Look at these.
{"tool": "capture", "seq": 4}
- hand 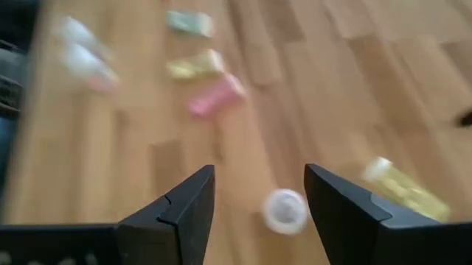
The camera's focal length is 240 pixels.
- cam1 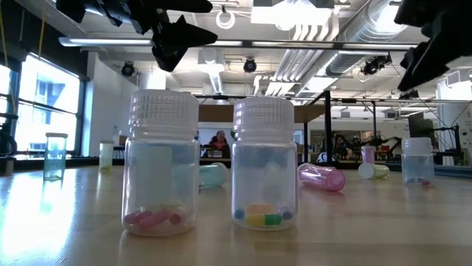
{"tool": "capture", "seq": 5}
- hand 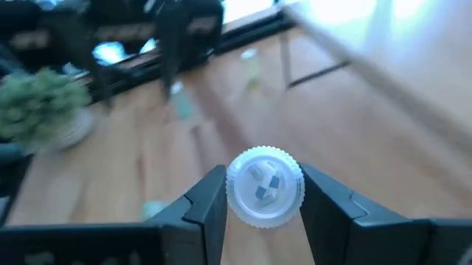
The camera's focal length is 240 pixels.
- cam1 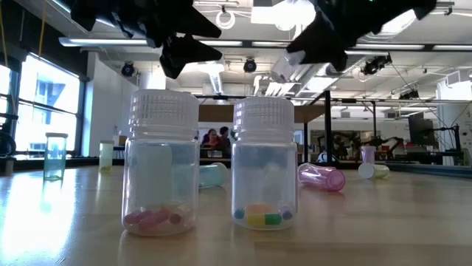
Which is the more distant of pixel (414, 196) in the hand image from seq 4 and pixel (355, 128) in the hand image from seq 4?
pixel (355, 128) in the hand image from seq 4
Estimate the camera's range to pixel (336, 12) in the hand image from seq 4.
31.6cm
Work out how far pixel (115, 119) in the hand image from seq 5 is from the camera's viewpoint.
50.9cm
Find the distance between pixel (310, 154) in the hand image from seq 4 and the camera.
25.1cm
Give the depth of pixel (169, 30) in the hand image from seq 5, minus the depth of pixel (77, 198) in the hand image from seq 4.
-5.4cm
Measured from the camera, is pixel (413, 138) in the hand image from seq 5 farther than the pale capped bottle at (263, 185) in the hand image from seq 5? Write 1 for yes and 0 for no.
1
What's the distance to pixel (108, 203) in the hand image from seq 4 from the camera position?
26.7cm
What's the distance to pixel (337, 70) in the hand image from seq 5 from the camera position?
46.0cm
